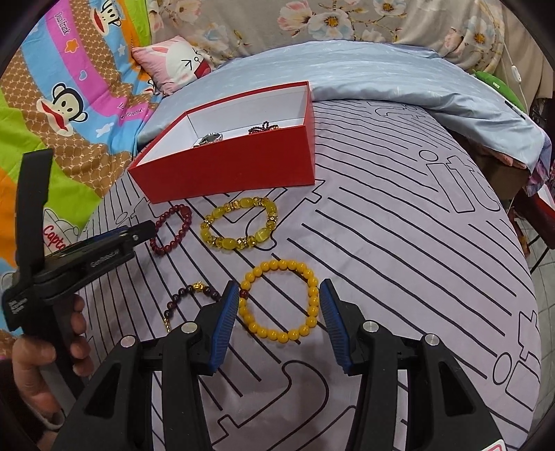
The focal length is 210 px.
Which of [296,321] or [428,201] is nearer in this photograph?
[296,321]

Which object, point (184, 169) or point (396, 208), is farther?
point (184, 169)

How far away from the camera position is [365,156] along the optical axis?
0.730 ft

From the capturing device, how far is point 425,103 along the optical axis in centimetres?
29.2

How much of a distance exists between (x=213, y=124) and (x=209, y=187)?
189 mm

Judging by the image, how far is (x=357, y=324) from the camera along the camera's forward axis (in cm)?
8.0

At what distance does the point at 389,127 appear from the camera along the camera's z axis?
25.4cm

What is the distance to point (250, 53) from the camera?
845 millimetres

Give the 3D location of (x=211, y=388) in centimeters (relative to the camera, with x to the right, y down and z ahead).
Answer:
(-4.8, 11.0, 11.8)

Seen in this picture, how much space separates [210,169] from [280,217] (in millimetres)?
91

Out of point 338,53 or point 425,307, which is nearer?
point 425,307

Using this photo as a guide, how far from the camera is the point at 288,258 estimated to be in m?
0.171

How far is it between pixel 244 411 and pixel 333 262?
5.01 inches

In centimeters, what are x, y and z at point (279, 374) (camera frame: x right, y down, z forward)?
(0.0, 9.2, 11.9)

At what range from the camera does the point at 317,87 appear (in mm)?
332

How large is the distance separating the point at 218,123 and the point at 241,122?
0.044m

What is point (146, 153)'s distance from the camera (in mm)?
250

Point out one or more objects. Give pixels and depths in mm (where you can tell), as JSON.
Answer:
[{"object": "red box", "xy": [236, 163], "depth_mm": 200}, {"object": "pink pillow", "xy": [173, 66], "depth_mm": 673}, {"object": "grey sheet", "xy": [399, 243], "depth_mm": 152}, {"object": "orange-yellow bead bracelet", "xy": [278, 335]}, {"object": "gold charm", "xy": [198, 286], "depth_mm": 168}, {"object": "dark red bead bracelet", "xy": [180, 209]}]
